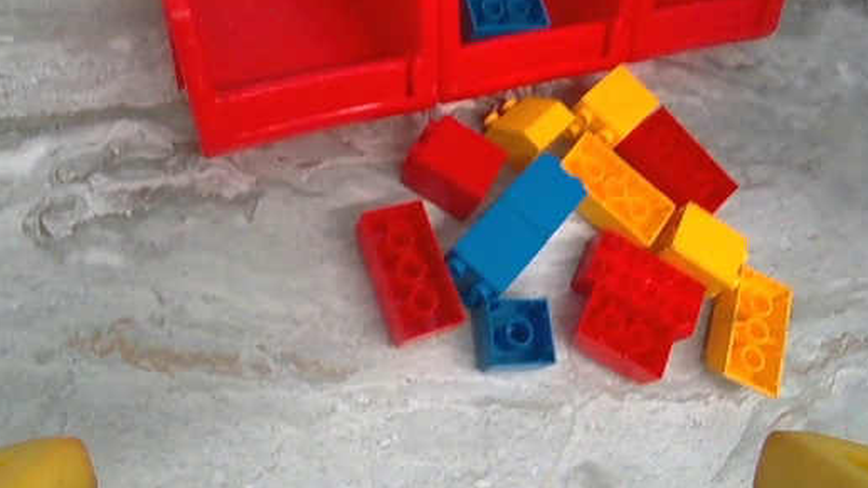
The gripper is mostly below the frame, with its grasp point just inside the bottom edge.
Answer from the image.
### How far do the arm's fingertips sit from the small square blue brick @ (513, 334)?
Approximately 23.1 centimetres

